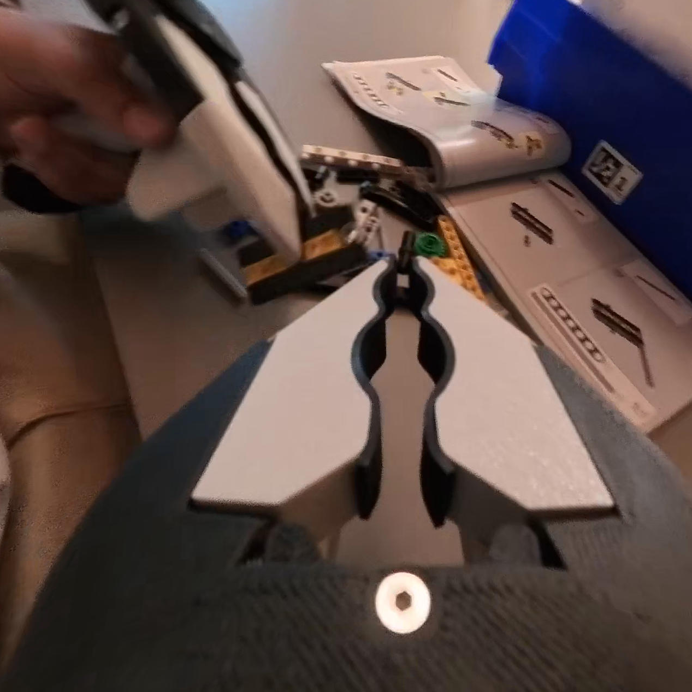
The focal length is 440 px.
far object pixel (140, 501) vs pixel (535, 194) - pixel (535, 194)
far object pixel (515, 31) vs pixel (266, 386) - pixel (515, 31)
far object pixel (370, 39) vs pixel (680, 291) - pixel (370, 39)
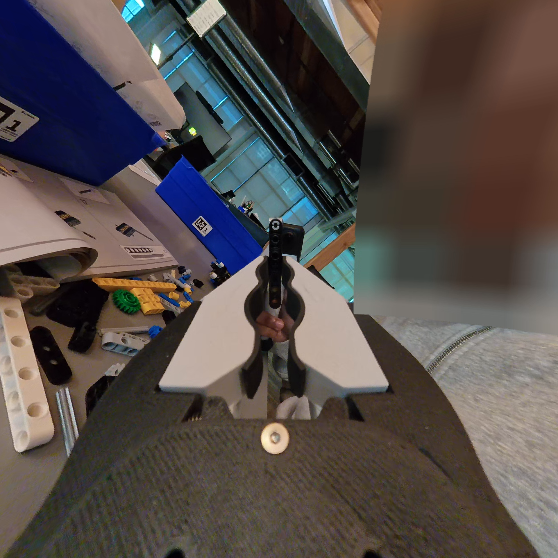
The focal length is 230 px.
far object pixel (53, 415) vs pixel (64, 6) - pixel (64, 6)
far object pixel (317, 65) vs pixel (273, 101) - pixel (273, 101)
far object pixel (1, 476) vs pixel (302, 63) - pixel (302, 63)
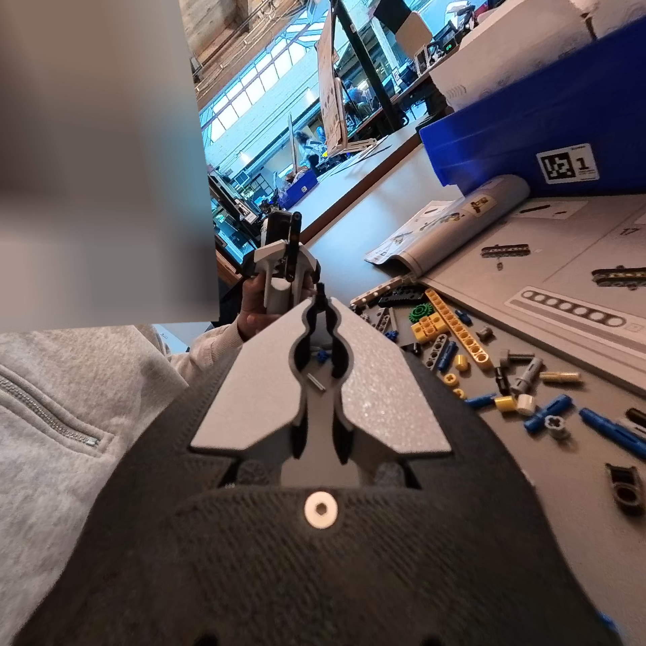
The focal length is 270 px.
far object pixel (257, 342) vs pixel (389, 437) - pixel (257, 342)
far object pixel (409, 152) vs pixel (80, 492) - pixel (409, 152)
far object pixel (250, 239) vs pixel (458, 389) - pixel (250, 239)
